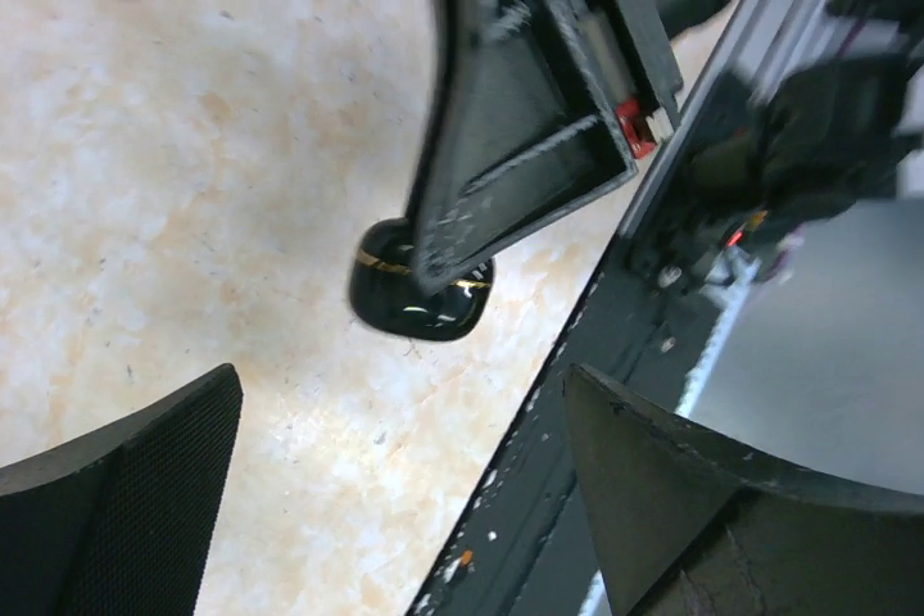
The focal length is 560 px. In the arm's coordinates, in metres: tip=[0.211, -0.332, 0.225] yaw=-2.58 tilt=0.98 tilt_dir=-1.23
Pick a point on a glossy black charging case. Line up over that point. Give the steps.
Glossy black charging case: pixel (413, 299)
Where the gripper would land: (298, 362)
Error right in the image ~ 0.020 m
Error up in the image ~ 0.025 m
Image right, in the arm's axes = (cos(yaw), sin(yaw)) = (cos(-2.58), sin(-2.58)) = (-0.846, -0.533)
Image up, in the arm's axes = (-sin(yaw), cos(yaw)) = (0.533, -0.846)
Move = error right * image right + error up * image up = 0.020 * (-0.846, -0.533) + 0.025 * (0.533, -0.846) = (-0.004, -0.032) m
Target = tip + move = (0.211, -0.332) + (-0.004, -0.032) = (0.207, -0.364) m
Distance to move = sqrt((-0.004)**2 + (-0.032)**2) = 0.032 m
Lined up before moving (within 0.02 m)? 0.032 >= 0.02, so no
